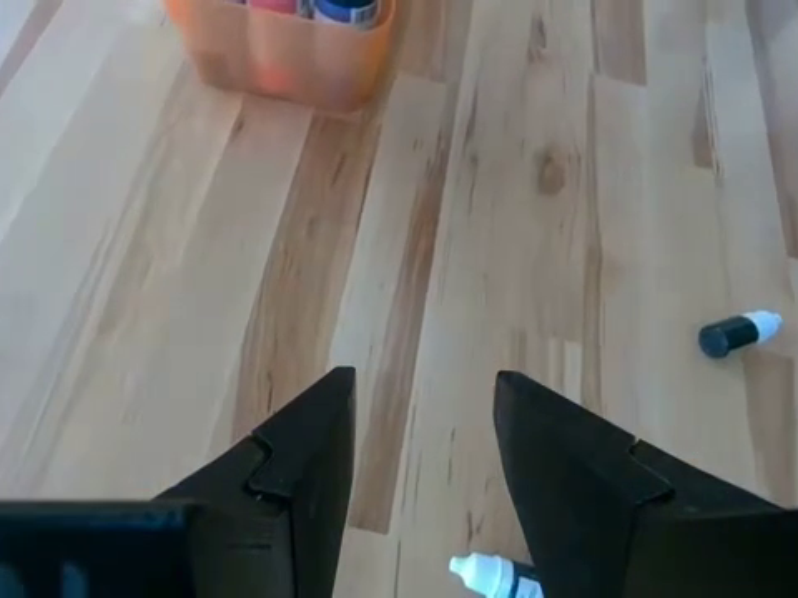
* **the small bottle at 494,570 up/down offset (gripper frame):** down by 13.1 centimetres
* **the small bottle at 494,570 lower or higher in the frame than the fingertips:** lower
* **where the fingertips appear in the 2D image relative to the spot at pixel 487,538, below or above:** above
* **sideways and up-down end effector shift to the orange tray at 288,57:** left by 6.6 centimetres, then up by 8.3 centimetres
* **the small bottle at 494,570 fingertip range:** 15.8 centimetres
